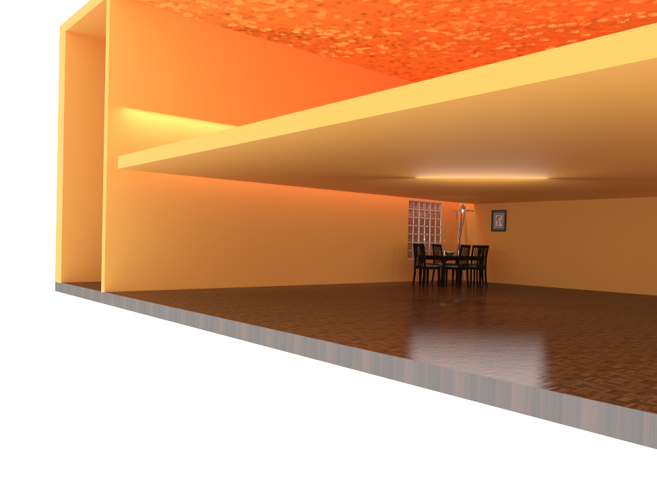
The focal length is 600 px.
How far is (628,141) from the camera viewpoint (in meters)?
5.15

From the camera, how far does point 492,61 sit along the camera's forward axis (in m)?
11.0

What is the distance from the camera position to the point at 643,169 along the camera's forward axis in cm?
689

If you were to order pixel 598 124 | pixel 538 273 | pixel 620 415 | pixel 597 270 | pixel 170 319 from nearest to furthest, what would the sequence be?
pixel 620 415 → pixel 598 124 → pixel 170 319 → pixel 597 270 → pixel 538 273

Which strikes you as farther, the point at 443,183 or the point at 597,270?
the point at 597,270

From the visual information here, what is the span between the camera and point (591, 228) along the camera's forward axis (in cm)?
1125

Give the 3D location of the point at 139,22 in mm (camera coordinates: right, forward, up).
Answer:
(-2750, 8758, 3261)

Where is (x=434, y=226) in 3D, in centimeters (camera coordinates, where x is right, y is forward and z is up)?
(235, 1315, 43)

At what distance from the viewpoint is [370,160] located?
6688 mm

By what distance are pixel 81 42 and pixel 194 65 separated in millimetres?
2355

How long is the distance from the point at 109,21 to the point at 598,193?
321 inches

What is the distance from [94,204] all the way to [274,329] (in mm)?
6366

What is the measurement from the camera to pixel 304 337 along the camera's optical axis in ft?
16.3

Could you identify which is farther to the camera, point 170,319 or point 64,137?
point 64,137

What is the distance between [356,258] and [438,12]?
476 centimetres

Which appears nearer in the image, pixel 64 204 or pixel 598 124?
pixel 598 124

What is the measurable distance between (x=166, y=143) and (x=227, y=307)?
333 cm

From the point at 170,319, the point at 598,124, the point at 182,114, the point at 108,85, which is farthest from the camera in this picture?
the point at 182,114

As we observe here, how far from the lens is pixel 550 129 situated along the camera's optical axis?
4680 millimetres

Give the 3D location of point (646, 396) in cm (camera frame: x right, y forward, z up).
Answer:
(171, 320, -81)

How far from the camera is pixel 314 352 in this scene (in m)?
4.85

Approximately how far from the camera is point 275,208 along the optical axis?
1038 centimetres

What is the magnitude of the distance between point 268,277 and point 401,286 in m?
2.46
